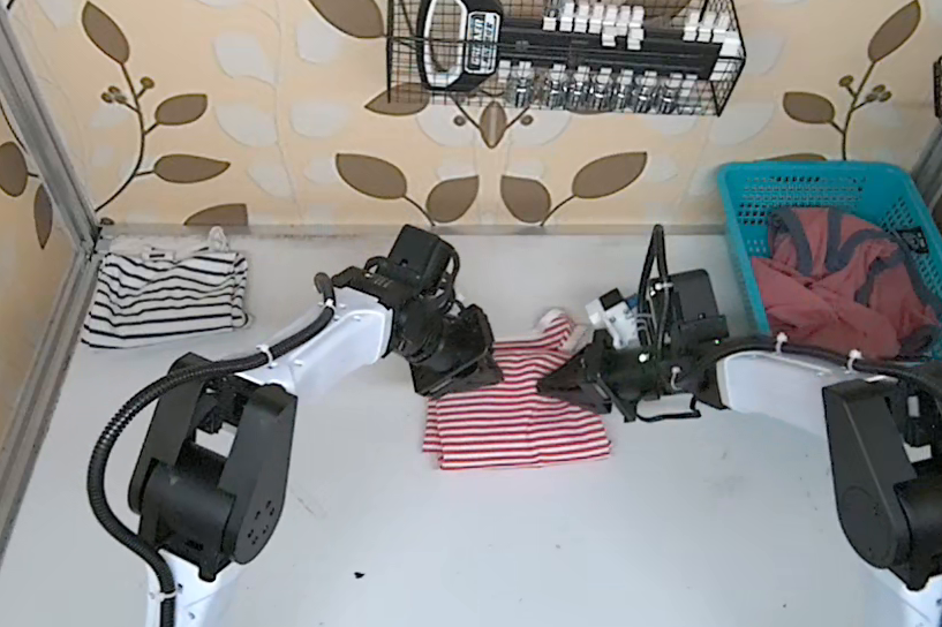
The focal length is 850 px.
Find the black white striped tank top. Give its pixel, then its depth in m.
(150, 293), 1.122 m
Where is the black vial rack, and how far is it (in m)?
(585, 55), 0.849 m
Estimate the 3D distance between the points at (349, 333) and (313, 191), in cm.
56.7
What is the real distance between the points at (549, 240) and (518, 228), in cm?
5.2
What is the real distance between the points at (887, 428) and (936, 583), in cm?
11.1
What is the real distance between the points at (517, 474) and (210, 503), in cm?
47.1
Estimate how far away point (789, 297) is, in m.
1.094
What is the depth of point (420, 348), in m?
0.856
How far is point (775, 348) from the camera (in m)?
0.720
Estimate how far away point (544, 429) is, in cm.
97.7
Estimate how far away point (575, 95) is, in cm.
90.0
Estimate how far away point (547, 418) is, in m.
0.987
